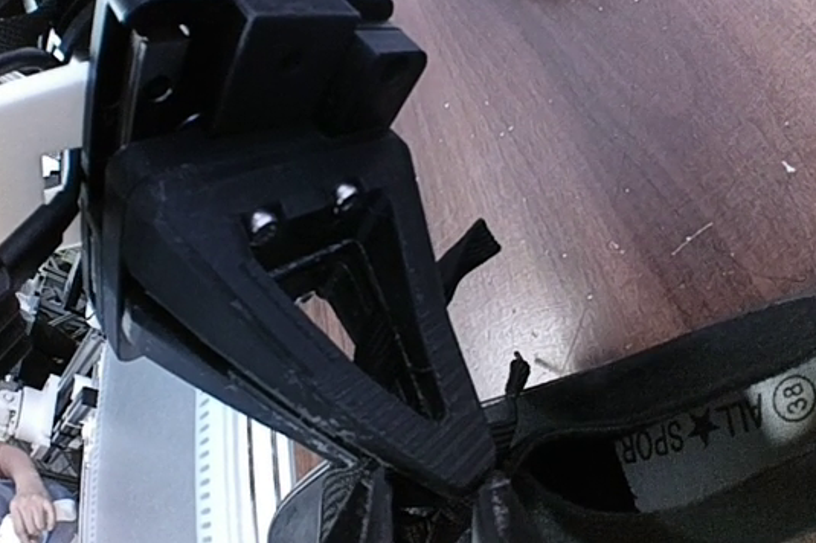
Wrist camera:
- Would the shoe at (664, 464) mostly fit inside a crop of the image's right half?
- yes
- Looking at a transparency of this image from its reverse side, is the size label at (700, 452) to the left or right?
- left
